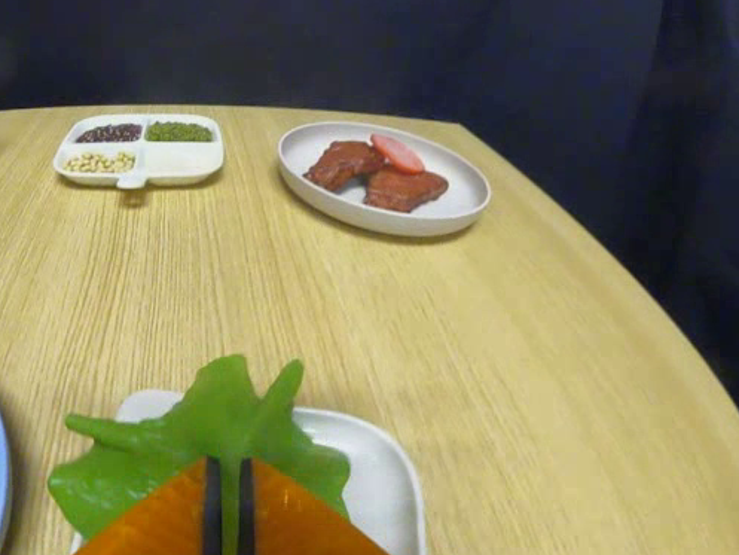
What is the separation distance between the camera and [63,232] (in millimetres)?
315

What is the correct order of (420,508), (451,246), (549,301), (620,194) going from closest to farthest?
(420,508), (549,301), (451,246), (620,194)

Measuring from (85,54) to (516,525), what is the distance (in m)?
0.77

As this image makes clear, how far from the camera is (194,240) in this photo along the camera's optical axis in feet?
1.13

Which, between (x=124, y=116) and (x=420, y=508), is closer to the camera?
(x=420, y=508)

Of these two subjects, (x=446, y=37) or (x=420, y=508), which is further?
(x=446, y=37)

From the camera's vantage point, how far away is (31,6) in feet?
1.52

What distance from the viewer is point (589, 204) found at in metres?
0.91

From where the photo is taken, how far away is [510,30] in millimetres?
690

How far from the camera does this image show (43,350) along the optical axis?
8.71 inches

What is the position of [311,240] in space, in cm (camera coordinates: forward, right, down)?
(37.9, -4.5, -3.3)

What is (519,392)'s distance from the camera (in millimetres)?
284

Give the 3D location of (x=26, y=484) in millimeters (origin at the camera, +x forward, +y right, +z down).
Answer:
(155, -142, 108)

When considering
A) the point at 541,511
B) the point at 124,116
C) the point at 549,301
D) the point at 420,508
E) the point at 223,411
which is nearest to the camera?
the point at 223,411

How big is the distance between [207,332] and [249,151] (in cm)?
30.9

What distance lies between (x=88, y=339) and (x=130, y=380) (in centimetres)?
4.2

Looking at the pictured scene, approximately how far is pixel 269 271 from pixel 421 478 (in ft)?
0.63

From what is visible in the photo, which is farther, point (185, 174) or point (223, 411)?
point (185, 174)

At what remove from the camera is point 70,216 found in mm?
337

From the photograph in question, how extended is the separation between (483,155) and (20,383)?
2.058 feet

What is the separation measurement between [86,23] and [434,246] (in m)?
0.59

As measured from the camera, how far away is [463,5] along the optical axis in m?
0.65

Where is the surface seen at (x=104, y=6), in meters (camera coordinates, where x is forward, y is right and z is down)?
(0.506, -0.337, -0.443)
